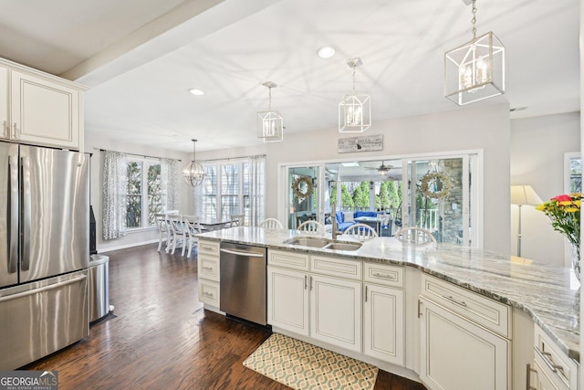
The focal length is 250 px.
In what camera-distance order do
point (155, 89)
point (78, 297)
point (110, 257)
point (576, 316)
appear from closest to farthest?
point (576, 316) → point (78, 297) → point (155, 89) → point (110, 257)

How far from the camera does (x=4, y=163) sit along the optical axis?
179 cm

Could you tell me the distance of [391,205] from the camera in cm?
836

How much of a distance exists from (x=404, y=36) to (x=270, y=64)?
3.84 feet

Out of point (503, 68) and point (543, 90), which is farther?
point (543, 90)

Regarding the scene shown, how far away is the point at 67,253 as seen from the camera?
2.11 m

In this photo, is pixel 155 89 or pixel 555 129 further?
pixel 555 129

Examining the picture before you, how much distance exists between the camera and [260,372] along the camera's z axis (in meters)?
1.92

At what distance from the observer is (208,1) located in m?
1.43

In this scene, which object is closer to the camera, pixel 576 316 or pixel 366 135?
pixel 576 316

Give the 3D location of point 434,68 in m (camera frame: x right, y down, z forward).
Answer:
(1.42, -1.26, 2.46)

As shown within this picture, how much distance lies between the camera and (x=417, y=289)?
1.77m

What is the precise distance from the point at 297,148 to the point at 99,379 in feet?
14.2

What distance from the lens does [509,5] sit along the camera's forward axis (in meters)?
1.64

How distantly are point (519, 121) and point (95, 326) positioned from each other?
21.1 feet

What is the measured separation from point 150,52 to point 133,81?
3.62 ft

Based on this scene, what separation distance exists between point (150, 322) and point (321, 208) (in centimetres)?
337

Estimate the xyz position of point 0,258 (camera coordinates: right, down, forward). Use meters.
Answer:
(-2.09, 0.45, 1.78)

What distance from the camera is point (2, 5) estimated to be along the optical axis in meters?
1.61

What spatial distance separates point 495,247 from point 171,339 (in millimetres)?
4202

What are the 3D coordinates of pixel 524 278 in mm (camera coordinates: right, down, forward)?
(1361, 487, 1455)

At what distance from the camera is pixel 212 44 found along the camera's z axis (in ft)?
6.76

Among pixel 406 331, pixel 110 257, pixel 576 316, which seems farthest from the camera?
pixel 110 257
